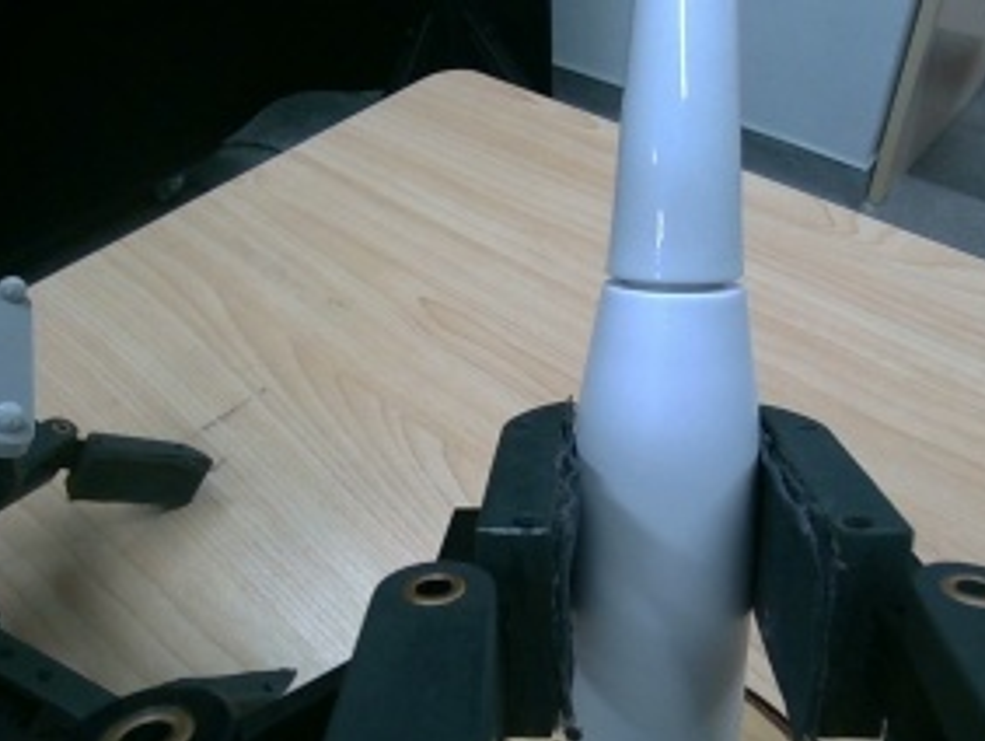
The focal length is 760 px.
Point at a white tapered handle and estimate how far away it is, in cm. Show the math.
Position in the image: (668, 351)
Endpoints: (574, 417), (755, 422)
Size in pixels = √((755 − 574)² + (422 − 417)²) = 181 px
Physical size ≈ 2.2 cm
Distance = focal length × physical size ÷ size in pixels = 760 × 2.2 ÷ 181 = 9.2 cm
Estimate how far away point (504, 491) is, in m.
0.081
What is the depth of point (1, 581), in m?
0.260
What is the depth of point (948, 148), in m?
1.492
